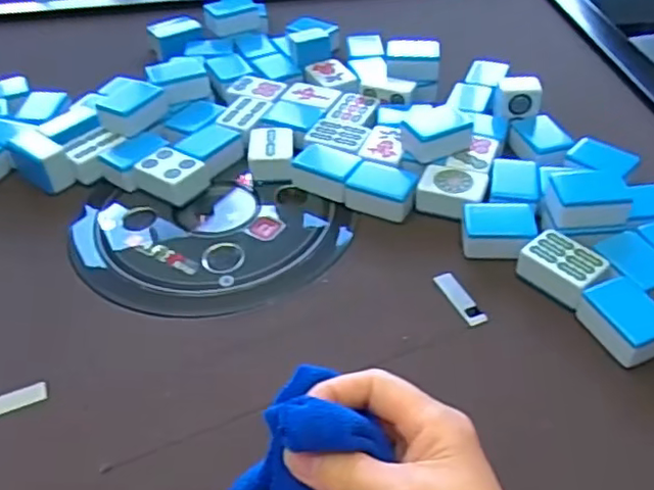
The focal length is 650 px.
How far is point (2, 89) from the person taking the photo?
0.664m

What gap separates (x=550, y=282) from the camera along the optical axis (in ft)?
1.476

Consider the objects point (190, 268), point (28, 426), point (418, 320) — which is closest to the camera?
point (28, 426)

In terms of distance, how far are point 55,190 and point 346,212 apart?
9.90 inches

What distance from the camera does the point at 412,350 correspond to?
433 millimetres

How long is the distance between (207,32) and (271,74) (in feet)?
0.401

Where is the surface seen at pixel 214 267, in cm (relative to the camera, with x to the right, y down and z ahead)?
(-8.5, 1.7, 49.8)

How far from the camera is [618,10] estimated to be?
149.8 centimetres

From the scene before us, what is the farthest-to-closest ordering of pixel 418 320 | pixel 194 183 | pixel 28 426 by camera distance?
pixel 194 183 > pixel 418 320 > pixel 28 426

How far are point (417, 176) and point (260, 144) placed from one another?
0.141 meters

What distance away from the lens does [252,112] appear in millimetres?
610

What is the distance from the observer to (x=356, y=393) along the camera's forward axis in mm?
289

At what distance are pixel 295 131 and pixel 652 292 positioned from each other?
323 mm

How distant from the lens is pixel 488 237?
1.571 feet

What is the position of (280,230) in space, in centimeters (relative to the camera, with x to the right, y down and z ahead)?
(-3.7, -1.2, 52.4)

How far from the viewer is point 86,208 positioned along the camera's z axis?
556 millimetres

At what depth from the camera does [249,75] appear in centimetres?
66.0

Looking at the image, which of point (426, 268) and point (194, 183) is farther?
point (194, 183)

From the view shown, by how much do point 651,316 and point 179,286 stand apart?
1.072 ft

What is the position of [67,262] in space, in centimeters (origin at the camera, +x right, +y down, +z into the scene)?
(-19.8, 1.4, 51.0)

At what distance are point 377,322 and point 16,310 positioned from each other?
0.257 m

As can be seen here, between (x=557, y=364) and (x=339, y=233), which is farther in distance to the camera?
(x=339, y=233)
